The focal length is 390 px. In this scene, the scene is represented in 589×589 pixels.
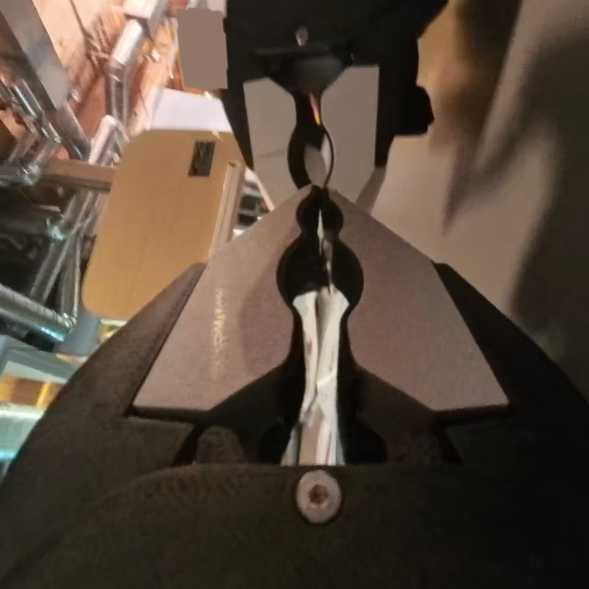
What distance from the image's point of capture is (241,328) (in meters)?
0.08

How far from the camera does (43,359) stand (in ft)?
10.44

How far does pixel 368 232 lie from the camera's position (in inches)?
4.16

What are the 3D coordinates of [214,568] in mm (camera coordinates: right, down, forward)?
(-8, 30, 51)

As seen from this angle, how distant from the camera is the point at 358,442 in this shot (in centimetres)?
26.0

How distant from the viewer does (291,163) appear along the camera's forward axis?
0.17 m

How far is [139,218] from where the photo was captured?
670 millimetres

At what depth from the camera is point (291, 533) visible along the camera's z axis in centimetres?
5.2

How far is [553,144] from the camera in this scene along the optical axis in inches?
4.23

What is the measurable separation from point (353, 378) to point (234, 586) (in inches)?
1.48

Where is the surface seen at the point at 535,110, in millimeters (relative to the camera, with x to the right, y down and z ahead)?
(82, -62, 117)

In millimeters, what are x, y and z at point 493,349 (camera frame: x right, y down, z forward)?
(39, 10, 75)

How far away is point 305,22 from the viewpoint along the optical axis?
0.14m

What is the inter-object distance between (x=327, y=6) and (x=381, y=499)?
0.539 feet
